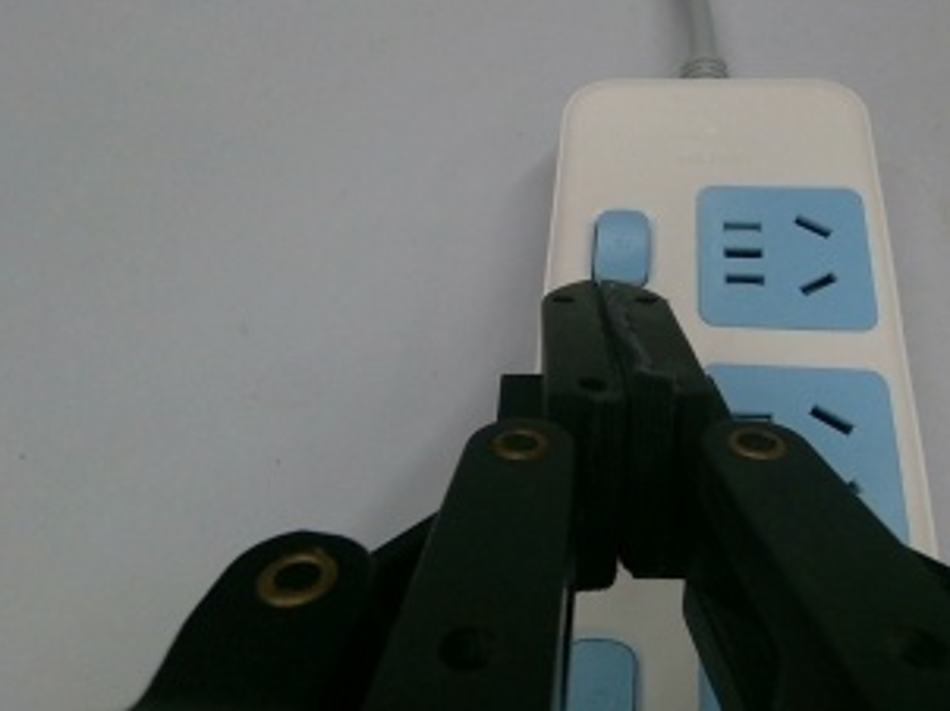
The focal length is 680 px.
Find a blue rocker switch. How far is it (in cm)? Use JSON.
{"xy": [624, 246], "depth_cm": 14.2}
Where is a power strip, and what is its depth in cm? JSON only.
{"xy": [718, 130], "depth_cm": 15.6}
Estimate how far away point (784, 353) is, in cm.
13.0
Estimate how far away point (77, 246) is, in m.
0.195
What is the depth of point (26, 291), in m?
0.190
